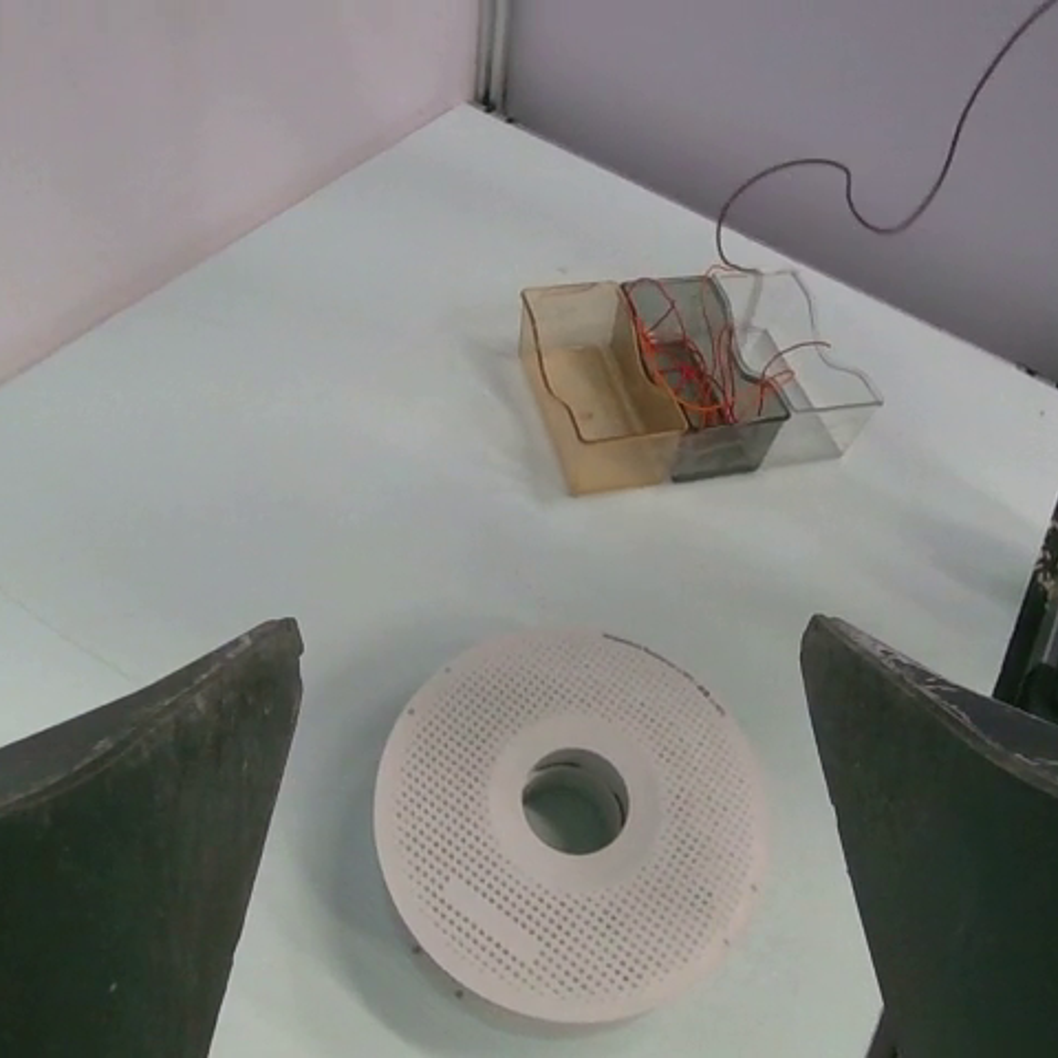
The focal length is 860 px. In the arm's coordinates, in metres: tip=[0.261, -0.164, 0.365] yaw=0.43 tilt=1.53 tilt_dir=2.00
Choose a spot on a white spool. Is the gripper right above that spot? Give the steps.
White spool: at (565, 937)
Where the gripper would land: (491, 968)
Error right in the image ~ 0.034 m
Error up in the image ~ 0.013 m
Image right, in the arm's axes = (cos(yaw), sin(yaw)) = (cos(0.43), sin(0.43)) = (0.909, 0.417)
Image up, in the arm's axes = (-sin(yaw), cos(yaw)) = (-0.417, 0.909)
Move = error right * image right + error up * image up = 0.034 * (0.909, 0.417) + 0.013 * (-0.417, 0.909) = (0.025, 0.026) m
New position = tip + move = (0.261, -0.164) + (0.025, 0.026) = (0.286, -0.138) m
Length of the move = sqrt(0.025**2 + 0.026**2) = 0.036 m
Lined up (within 0.02 m)? 0.036 >= 0.02, so no
